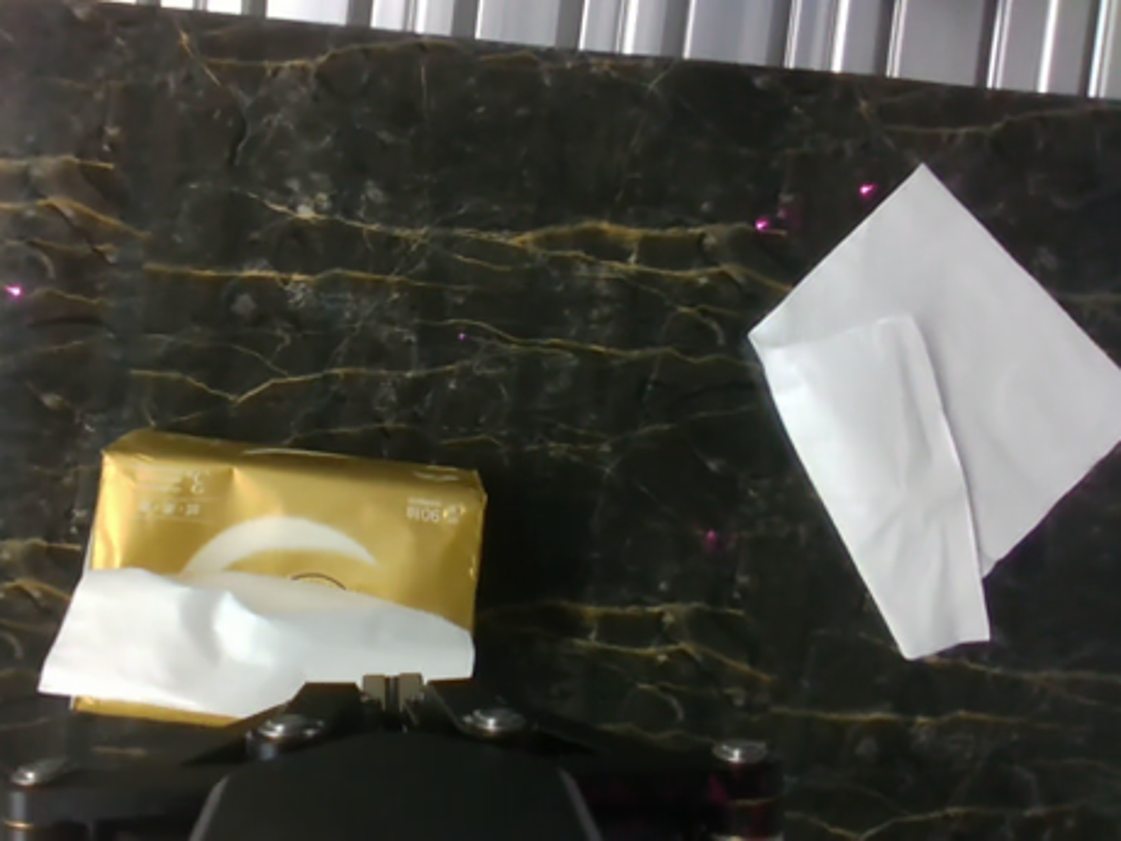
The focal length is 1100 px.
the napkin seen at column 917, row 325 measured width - 0.130 m
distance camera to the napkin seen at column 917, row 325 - 0.423 m
